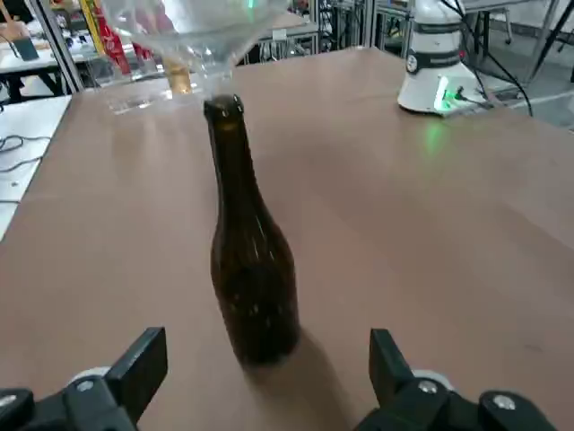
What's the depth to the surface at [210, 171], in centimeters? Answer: Approximately 76.1 centimeters.
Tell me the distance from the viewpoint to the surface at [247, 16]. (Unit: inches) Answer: The camera is 8.0 inches from the surface at [247, 16].
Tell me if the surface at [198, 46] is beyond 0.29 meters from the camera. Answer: no
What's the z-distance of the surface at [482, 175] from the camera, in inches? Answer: It's 26.5 inches away.
